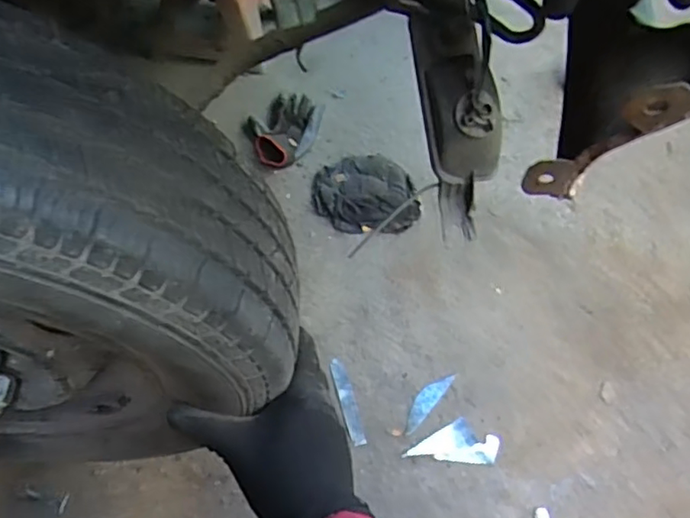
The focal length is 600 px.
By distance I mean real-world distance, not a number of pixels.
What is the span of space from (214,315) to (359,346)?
568 millimetres

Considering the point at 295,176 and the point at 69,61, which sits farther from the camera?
the point at 295,176

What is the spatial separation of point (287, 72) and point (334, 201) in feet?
1.155

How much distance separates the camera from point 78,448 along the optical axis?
0.608m

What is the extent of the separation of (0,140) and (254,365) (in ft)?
0.708

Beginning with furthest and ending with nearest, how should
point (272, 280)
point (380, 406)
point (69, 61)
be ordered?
point (380, 406) > point (272, 280) > point (69, 61)

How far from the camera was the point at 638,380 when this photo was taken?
87.3cm

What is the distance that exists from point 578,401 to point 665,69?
64.8cm

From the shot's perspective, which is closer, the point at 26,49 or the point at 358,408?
the point at 26,49

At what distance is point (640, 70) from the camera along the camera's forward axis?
1.082 feet

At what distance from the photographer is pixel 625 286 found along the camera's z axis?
96.5 centimetres

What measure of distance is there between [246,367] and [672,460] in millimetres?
680

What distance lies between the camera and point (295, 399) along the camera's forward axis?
0.476 m

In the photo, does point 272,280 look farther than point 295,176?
No

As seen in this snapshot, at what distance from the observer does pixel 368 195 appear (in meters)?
1.044

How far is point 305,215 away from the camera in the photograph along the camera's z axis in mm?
1037

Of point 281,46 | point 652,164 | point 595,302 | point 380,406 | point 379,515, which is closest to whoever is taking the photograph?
point 281,46

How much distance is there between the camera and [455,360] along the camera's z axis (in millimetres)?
888

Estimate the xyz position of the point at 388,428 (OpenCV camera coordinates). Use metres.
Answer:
(0.061, 0.236, 0.839)

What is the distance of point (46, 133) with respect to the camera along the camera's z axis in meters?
0.293

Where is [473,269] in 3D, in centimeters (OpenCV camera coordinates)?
(20.8, 1.7, 97.6)

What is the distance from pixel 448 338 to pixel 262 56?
0.510 m

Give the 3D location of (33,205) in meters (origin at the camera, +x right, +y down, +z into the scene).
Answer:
(-0.145, -0.025, 0.281)
